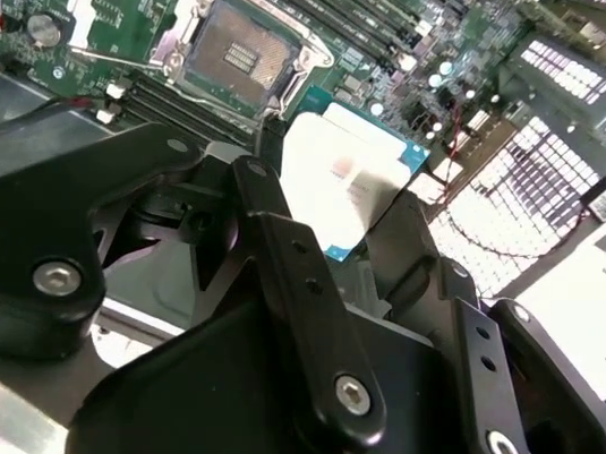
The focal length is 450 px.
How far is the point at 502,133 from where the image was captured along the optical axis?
0.921 feet

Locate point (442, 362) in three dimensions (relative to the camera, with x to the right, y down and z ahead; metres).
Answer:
(0.028, 0.027, 0.090)

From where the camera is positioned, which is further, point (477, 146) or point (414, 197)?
point (477, 146)

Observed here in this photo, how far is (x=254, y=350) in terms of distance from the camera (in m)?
0.071

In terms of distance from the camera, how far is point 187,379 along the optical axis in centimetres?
6.2

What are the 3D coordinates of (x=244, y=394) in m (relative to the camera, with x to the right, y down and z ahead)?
(-0.008, 0.024, 0.065)

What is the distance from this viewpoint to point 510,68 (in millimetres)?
279

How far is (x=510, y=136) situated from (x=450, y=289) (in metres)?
0.200

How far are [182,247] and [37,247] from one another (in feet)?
0.656

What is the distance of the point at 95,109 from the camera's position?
0.294 m

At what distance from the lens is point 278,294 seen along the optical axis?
0.077 metres

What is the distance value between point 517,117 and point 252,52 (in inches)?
6.72

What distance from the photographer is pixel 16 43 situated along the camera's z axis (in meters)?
0.279

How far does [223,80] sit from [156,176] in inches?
8.38

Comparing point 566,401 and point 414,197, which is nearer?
point 566,401

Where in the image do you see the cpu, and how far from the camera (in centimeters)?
(349, 176), 14.7 centimeters

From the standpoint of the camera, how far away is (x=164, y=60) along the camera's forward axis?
0.274m

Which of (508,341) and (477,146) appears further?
(477,146)

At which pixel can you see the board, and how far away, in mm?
[237,50], 278 mm
